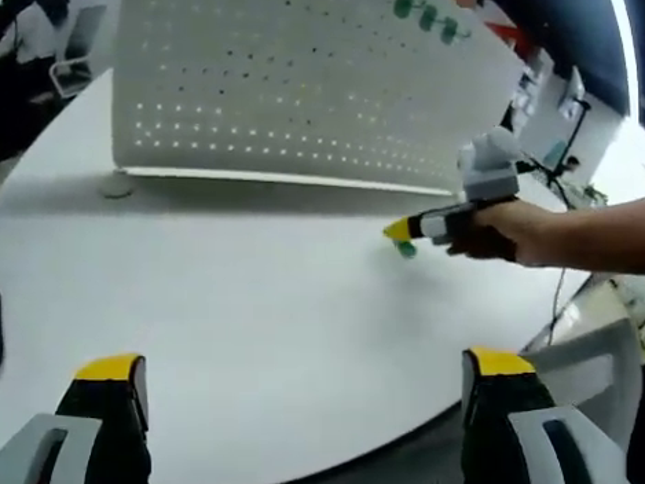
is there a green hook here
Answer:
Yep
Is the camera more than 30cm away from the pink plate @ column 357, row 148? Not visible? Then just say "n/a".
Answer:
n/a
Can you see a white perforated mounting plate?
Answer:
Yep
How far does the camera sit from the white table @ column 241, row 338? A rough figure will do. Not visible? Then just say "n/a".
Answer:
24cm
